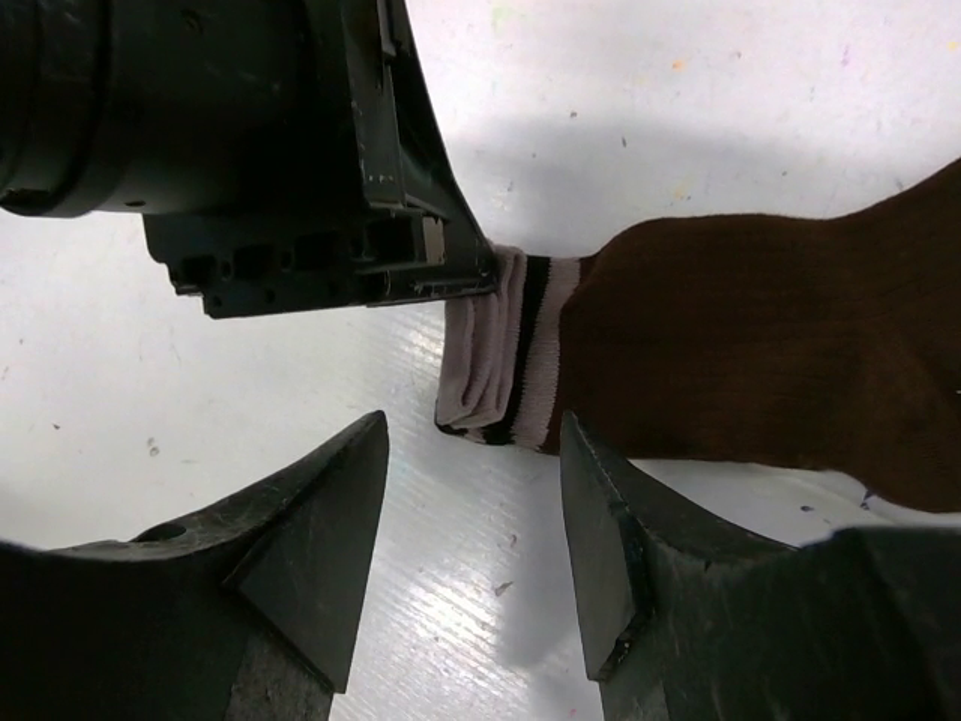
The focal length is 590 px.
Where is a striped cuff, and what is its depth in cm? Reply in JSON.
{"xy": [502, 341], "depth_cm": 20.0}
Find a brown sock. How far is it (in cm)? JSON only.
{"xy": [759, 338], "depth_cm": 18.0}
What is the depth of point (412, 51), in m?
0.150
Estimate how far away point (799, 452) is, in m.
0.169
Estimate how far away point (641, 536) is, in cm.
7.6
